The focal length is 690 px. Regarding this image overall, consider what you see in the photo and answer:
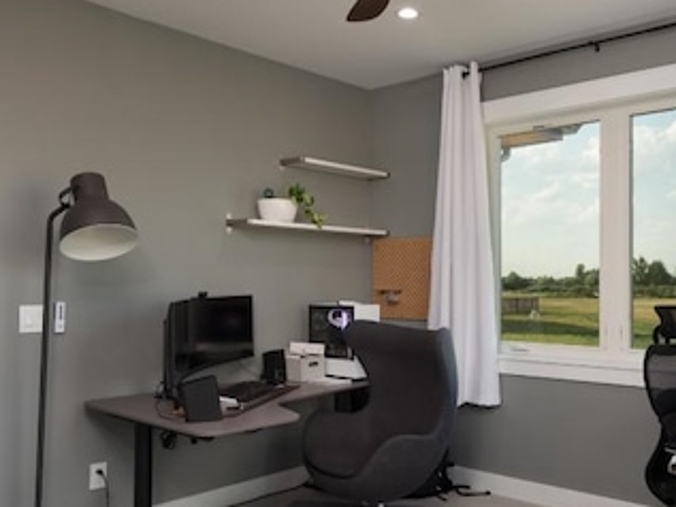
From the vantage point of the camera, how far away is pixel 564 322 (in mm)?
3956

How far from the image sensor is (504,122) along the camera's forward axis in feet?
13.8

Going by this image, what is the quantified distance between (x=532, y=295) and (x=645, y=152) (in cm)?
107

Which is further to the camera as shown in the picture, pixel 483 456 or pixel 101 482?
pixel 483 456

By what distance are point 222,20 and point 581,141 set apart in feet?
6.85

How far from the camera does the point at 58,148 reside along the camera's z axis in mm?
3420

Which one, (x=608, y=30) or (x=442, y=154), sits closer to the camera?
(x=608, y=30)

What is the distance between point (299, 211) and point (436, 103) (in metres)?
1.14

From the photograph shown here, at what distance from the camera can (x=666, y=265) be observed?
353cm

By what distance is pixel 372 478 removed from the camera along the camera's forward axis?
10.2 feet

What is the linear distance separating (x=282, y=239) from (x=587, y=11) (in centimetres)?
216

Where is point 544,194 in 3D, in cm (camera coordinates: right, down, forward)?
(127, -36, 410)

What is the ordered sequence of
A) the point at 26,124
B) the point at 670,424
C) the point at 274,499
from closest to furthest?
the point at 670,424 < the point at 26,124 < the point at 274,499

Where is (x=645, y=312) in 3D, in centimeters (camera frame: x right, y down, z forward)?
(170, 32, 360)

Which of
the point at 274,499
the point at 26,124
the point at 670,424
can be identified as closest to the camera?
the point at 670,424

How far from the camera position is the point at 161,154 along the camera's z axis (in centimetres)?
377

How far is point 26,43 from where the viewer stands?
3.34m

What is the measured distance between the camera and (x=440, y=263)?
424cm

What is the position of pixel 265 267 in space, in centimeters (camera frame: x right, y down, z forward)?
(-42, 9, 423)

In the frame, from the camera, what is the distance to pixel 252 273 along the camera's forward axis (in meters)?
4.16

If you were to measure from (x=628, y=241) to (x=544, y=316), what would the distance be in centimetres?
70

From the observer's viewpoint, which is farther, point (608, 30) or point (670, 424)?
point (608, 30)

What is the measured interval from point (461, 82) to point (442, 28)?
1.91 ft
